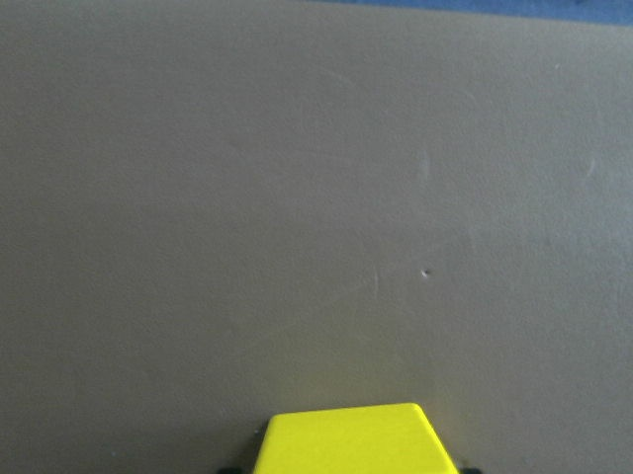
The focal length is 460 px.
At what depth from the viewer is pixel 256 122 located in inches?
6.23

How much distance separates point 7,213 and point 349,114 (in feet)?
0.403

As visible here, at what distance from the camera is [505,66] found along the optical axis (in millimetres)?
157

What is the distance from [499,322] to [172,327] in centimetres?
11.0

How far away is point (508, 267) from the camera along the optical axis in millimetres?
155

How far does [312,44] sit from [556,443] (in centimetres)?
15.8

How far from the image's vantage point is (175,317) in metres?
0.156

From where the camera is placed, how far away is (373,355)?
154 millimetres

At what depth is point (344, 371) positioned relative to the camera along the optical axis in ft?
0.506

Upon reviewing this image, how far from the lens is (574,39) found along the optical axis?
157 millimetres

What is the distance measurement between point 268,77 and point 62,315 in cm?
10.8

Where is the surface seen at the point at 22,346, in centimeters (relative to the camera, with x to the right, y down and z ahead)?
(-10.1, 3.6, 15.6)

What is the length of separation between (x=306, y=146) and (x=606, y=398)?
0.432 feet

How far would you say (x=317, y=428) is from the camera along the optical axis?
0.453 feet

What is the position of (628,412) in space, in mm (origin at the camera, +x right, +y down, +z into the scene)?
(104, 58, 152)

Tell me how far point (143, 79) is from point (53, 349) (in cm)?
9.8

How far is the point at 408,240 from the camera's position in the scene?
15.6cm

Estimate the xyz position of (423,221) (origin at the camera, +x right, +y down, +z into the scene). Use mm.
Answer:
(36, -6, 156)
